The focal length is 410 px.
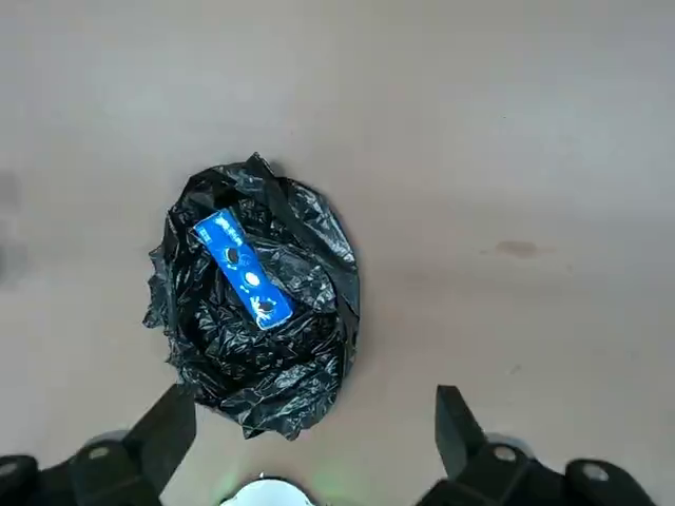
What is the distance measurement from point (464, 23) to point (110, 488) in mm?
624

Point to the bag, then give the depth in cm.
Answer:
(264, 348), 65.0 cm

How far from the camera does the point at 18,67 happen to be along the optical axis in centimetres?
56.1

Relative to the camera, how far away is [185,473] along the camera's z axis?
72.6 cm

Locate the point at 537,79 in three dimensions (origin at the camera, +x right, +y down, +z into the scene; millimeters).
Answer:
(273, -247, 559)

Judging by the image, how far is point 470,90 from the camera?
564 millimetres

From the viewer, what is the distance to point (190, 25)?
546 millimetres

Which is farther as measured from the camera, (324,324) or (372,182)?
(324,324)

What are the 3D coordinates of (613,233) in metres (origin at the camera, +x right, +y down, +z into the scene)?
(0.414, -0.038, 0.613)

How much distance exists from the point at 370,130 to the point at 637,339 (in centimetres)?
54.4

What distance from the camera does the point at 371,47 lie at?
55.1 cm

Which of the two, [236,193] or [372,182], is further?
[372,182]

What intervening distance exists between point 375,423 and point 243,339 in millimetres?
269

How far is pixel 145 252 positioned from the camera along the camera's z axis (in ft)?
2.05

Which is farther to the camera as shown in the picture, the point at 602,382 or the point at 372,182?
the point at 602,382

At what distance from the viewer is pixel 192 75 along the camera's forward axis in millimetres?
561

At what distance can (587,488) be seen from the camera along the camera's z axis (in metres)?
0.09

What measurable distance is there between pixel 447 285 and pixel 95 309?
1.837ft
